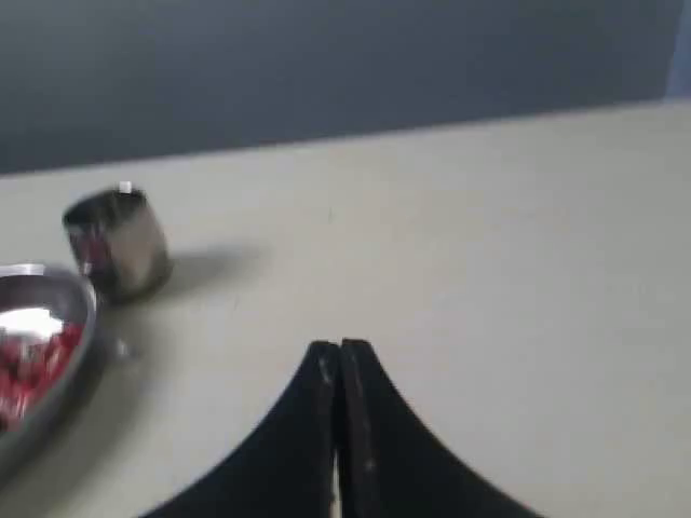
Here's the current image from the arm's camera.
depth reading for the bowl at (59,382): 34 cm
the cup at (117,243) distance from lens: 43 cm
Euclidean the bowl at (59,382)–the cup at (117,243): 13 cm
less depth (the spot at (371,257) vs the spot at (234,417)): the spot at (234,417)
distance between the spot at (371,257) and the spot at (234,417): 19 cm
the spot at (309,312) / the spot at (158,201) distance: 30 cm
